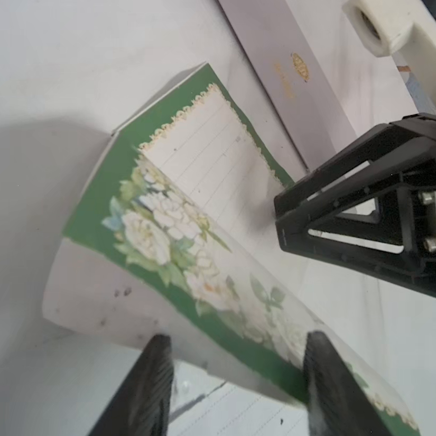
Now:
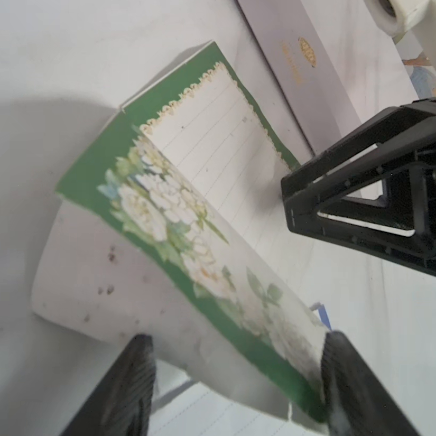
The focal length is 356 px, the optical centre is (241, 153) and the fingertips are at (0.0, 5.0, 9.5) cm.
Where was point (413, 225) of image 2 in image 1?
[402, 242]
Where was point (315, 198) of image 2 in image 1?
[306, 218]
